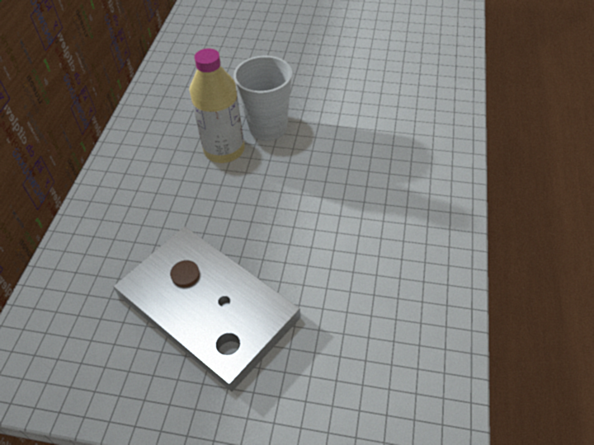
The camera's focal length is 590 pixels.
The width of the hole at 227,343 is 2.7 centimeters.
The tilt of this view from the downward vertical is 38°.
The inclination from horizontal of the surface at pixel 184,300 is 0°.
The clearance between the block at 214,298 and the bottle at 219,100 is 12.7 centimeters.
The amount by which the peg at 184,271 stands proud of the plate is 0.6 centimeters.
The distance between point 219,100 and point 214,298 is 24.4 centimeters.
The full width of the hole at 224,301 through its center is 1.4 centimeters.
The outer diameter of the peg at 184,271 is 3.3 centimeters.
